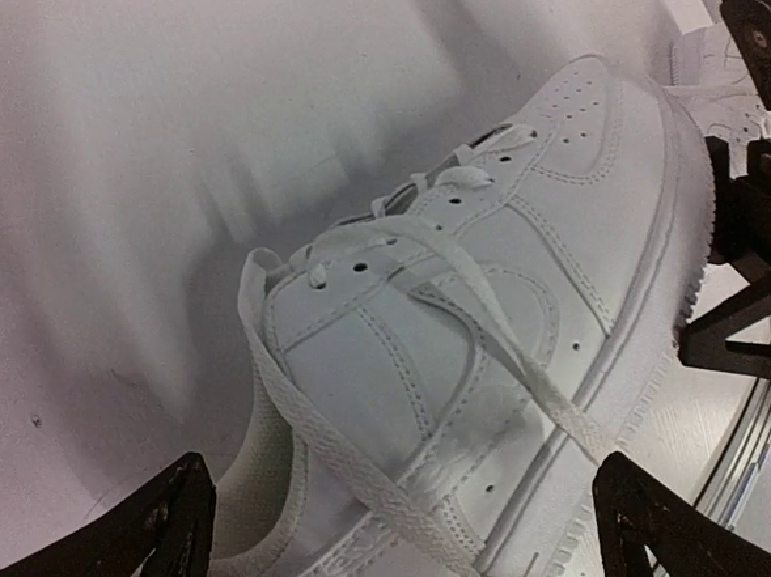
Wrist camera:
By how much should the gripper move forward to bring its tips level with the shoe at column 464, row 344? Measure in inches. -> It's 0.9 in.
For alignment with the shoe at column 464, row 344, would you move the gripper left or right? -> Right, as far as I can tell.
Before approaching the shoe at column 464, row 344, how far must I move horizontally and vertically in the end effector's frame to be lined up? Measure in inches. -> Go 0.5 in to the right and 0.9 in up.
